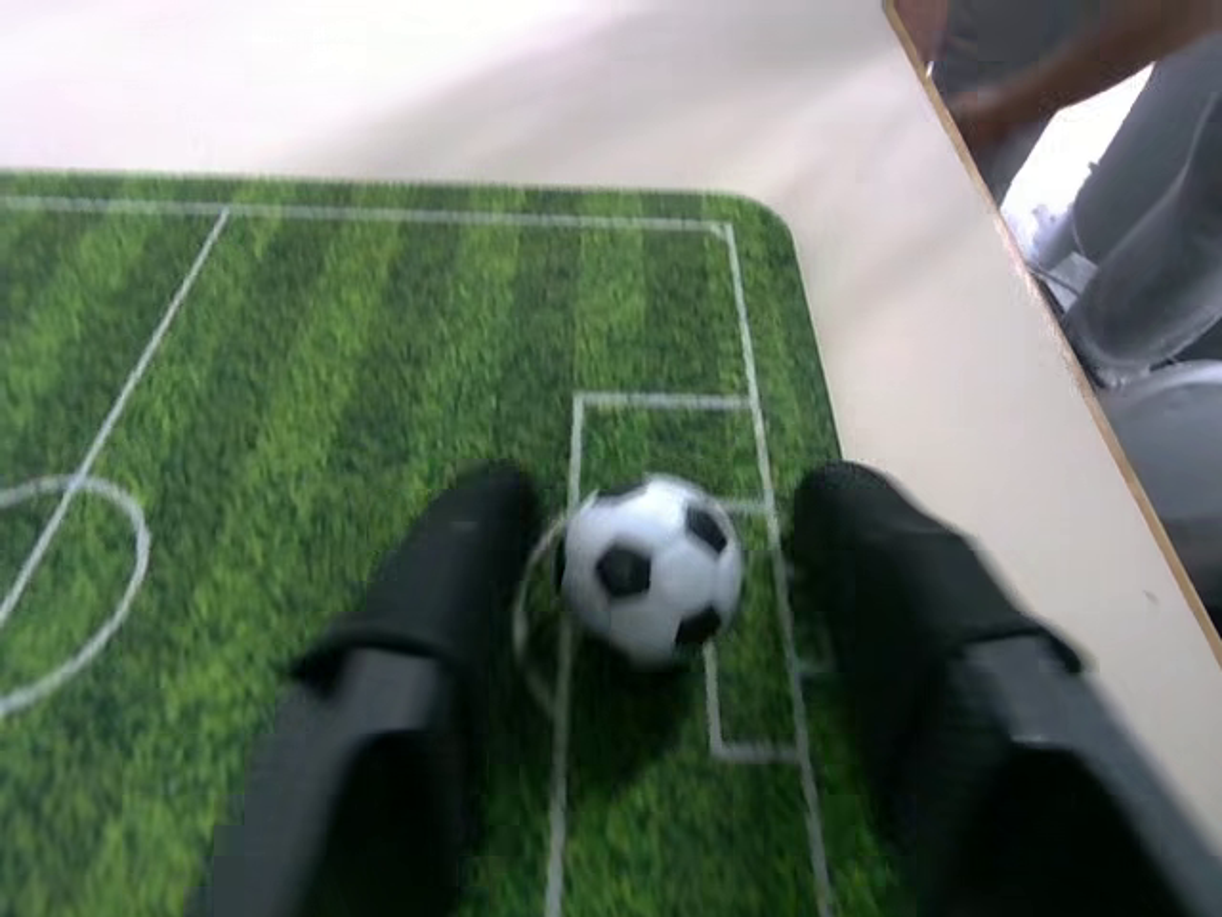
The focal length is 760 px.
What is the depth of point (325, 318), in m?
0.138
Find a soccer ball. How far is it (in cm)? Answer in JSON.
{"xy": [652, 553], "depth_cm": 8.9}
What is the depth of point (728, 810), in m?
0.086
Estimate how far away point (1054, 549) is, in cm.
11.0
